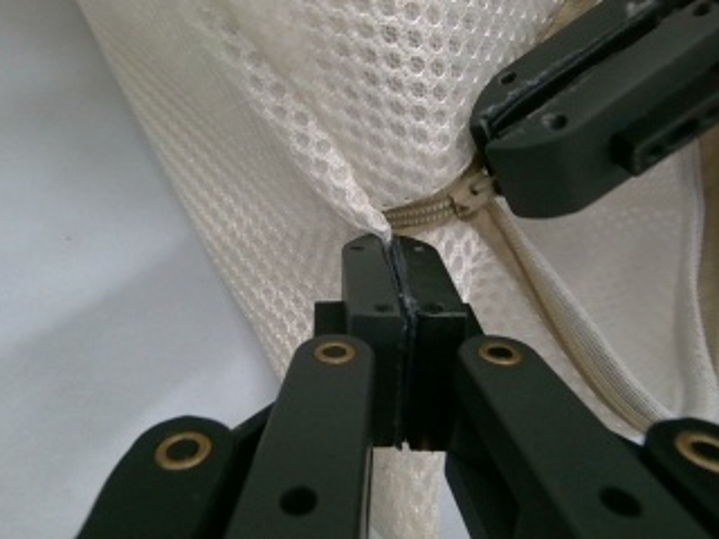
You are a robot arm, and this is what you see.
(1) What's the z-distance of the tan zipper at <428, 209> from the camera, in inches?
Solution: Approx. 4.1 in
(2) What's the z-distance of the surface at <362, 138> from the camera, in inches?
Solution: Approx. 4.0 in
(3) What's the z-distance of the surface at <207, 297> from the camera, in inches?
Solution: Approx. 5.6 in
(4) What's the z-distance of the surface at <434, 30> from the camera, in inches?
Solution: Approx. 3.6 in
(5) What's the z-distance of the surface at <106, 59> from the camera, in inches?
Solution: Approx. 6.1 in
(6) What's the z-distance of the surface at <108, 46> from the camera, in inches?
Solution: Approx. 5.9 in
